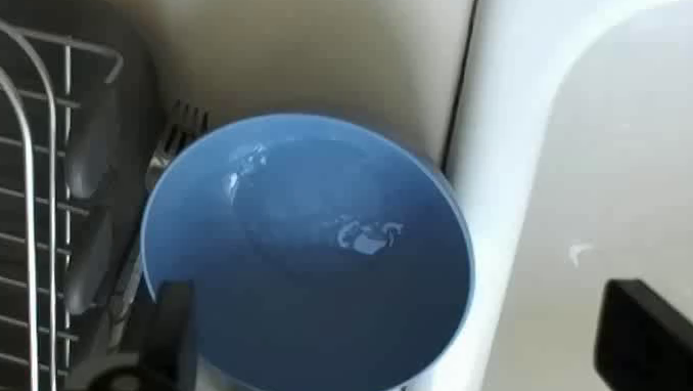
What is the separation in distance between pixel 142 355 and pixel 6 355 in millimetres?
409

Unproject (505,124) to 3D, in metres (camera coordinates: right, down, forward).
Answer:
(0.078, -0.035, 0.388)

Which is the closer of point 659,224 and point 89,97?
point 89,97

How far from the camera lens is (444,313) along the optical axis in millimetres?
392

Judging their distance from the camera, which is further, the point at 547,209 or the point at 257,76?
the point at 547,209

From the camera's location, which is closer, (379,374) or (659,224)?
(379,374)

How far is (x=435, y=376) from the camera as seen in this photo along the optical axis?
46.1cm

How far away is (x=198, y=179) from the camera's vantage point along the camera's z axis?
39.2cm

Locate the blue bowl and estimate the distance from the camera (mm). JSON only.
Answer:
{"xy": [314, 255], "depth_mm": 447}

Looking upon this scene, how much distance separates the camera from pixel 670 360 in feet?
0.460

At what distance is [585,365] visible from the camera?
685mm

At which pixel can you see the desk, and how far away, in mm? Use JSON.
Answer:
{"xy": [293, 30], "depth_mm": 388}

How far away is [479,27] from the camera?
376 millimetres

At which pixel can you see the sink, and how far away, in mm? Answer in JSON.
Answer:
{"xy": [672, 132], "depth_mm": 585}

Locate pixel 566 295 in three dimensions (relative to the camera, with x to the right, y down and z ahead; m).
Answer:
(0.183, 0.084, 0.653)

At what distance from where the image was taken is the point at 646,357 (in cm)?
14.8

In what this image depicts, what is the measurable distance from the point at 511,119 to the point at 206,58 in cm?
16.1

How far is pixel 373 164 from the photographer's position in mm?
413

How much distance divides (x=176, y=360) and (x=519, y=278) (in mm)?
552

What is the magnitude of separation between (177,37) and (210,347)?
17.1cm
